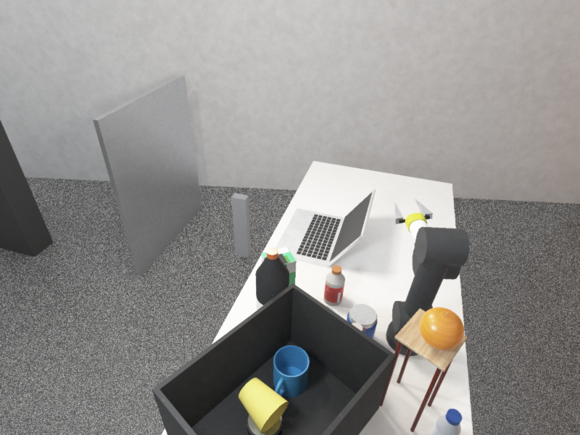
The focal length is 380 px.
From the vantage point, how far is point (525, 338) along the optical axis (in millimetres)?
2266

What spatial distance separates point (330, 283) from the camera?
1.156 m

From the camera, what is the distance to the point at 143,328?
2.244 meters

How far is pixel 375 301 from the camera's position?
4.016 ft

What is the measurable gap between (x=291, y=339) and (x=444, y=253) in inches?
19.57

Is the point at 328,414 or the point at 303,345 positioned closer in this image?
the point at 328,414

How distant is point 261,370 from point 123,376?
1.332 metres

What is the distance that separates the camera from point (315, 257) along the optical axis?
4.490ft

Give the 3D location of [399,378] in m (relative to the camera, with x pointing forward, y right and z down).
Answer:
(0.987, 0.282, 0.417)

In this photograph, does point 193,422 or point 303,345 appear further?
point 303,345

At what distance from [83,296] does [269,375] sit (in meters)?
1.912

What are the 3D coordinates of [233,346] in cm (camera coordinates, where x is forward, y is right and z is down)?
(87.3, -13.0, 29.6)

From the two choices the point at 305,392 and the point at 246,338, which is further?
the point at 305,392

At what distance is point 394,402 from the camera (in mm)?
958

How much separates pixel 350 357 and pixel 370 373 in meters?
0.058

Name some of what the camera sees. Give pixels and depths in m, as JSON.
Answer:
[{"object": "laptop", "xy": [325, 233], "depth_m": 1.484}, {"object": "mug", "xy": [291, 366], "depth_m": 1.022}, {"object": "cup", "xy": [262, 404], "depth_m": 0.824}, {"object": "bottle", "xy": [334, 286], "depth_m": 1.155}]

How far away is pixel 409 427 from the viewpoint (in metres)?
0.908

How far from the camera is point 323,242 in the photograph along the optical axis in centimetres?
144.0
